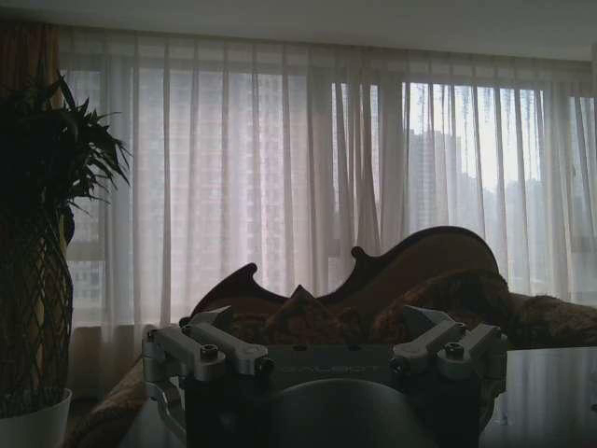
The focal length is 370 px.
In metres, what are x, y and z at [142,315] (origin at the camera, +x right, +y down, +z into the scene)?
(-0.977, 0.553, 2.275)

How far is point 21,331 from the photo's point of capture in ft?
5.104

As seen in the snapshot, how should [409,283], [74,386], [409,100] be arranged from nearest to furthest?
[409,283] < [74,386] < [409,100]

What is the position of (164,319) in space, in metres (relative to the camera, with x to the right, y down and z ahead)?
(-0.837, 0.576, 2.276)

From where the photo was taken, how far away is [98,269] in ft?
7.470

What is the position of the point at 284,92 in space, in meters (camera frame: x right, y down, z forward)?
(-0.100, -0.905, 2.463)

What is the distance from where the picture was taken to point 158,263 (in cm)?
230.4

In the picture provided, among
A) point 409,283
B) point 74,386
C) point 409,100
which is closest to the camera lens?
point 409,283

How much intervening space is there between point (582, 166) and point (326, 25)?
2.229 m

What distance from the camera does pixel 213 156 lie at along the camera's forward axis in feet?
7.807

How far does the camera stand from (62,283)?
1637mm

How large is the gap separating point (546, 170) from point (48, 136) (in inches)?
123.42

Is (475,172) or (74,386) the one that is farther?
(475,172)

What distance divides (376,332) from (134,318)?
4.969ft

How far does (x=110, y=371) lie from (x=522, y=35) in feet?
10.744

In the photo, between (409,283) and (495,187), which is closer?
(409,283)

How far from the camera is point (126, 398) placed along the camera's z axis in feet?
2.889

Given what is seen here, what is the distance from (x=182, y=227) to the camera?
233.4 cm

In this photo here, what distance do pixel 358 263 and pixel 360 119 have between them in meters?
1.141

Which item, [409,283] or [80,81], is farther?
[80,81]

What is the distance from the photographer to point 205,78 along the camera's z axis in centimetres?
239.2

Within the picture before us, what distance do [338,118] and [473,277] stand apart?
4.561 feet

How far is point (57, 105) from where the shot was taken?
6.918 feet
